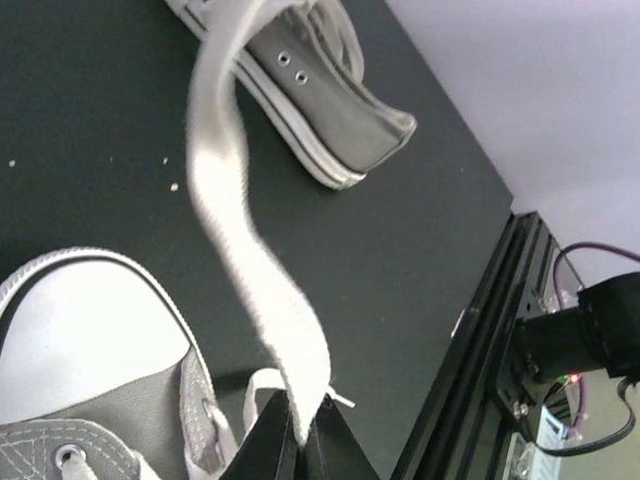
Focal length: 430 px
fingertips to the shoe seen at [302, 60] along approach axis: 26 centimeters.
